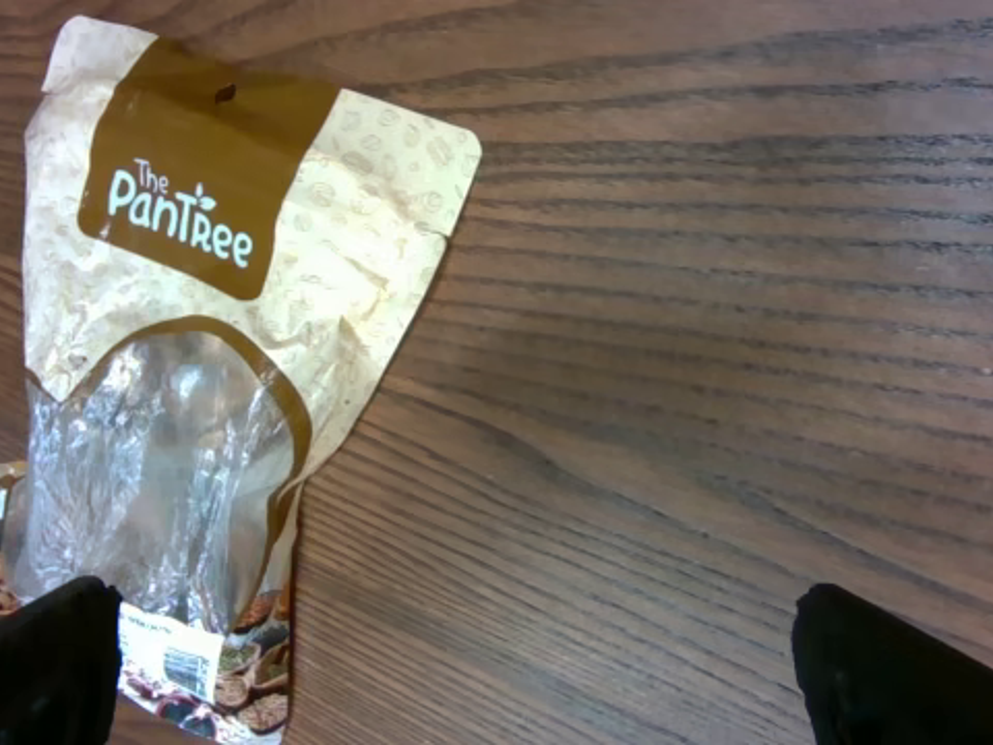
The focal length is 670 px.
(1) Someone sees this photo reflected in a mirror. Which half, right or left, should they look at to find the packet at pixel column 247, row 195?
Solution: right
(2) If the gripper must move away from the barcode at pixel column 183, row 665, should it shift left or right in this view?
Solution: right
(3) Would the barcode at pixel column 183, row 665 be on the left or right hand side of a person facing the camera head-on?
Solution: right
